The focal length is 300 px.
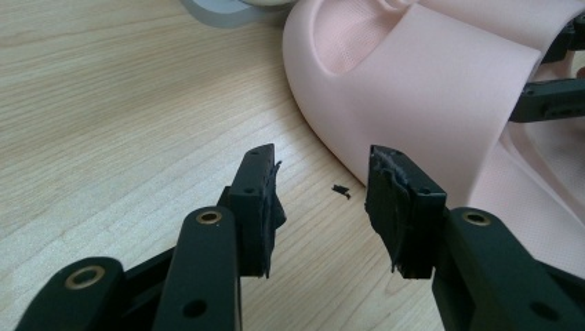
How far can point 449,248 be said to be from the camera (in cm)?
7.3

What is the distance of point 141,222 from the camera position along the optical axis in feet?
0.465

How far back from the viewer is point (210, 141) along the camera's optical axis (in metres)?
0.167

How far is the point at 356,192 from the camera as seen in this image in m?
0.184

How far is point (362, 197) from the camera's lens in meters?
0.184

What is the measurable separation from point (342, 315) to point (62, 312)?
13.4cm

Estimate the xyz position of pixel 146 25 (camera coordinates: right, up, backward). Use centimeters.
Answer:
(-9.0, 8.6, -18.3)

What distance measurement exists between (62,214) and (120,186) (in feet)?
0.084

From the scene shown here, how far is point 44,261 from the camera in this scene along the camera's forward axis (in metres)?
0.125

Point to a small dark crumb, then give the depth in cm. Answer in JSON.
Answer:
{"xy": [340, 191], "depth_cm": 18.1}

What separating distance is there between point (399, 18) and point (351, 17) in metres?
0.033

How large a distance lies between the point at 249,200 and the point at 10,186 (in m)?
0.126

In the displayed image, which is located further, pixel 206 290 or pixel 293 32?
pixel 293 32

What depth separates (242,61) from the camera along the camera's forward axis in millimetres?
194

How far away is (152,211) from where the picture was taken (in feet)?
0.475

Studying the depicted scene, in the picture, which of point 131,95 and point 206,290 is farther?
point 131,95

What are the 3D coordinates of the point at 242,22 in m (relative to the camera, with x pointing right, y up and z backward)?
(-0.035, 0.098, -0.204)

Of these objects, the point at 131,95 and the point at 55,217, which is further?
the point at 131,95
